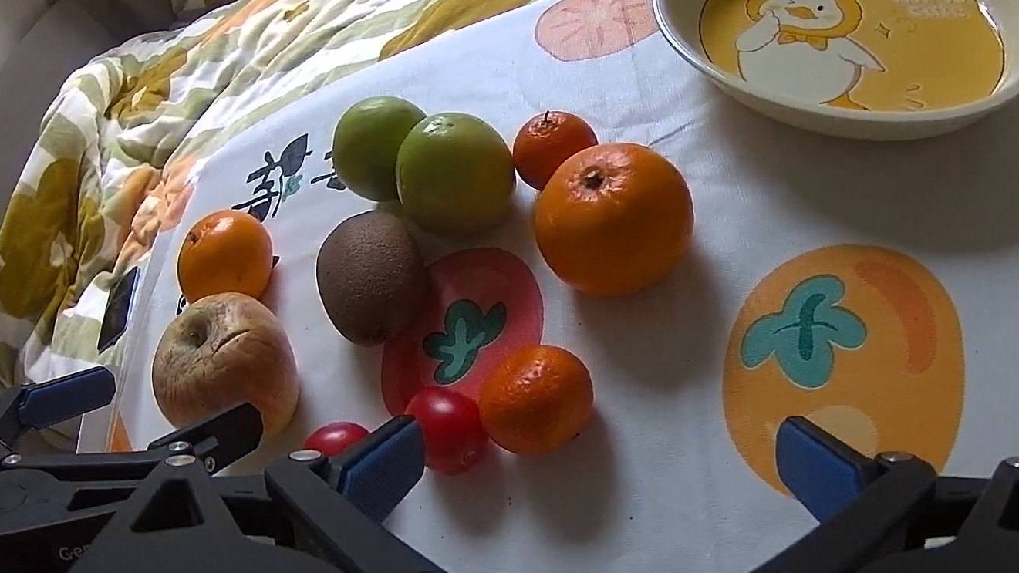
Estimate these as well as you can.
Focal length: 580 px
Moving the bowl at x=843, y=18 the greatest distance sideways to touch a side border, which border, left or right, would it touch?
Left

Ignoring the half of the frame that the wrinkled tan apple is missing from, which half remains to look at, left or right?
Left

To set a block down between the orange at x=612, y=217 and the cherry tomato at x=449, y=419 in the image, which side of the cherry tomato at x=449, y=419 should it go on, left or right?
Right

Which direction, left or right, should a viewer glance to move from the cherry tomato at x=449, y=419 over to the wrinkled tan apple in this picture?
Left

Which side of the bowl at x=843, y=18 would you tap to send it toward the middle of the picture, right or left?
Right

